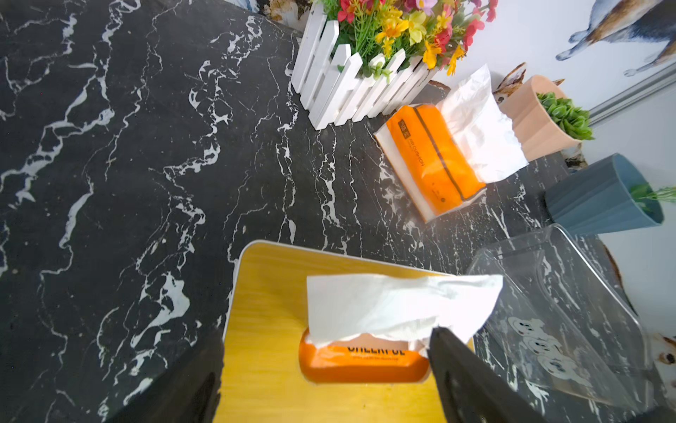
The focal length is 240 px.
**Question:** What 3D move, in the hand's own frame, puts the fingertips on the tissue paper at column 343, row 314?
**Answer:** right 7 millimetres, down 22 millimetres, forward 30 millimetres

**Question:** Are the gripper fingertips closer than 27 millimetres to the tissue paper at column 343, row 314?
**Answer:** no

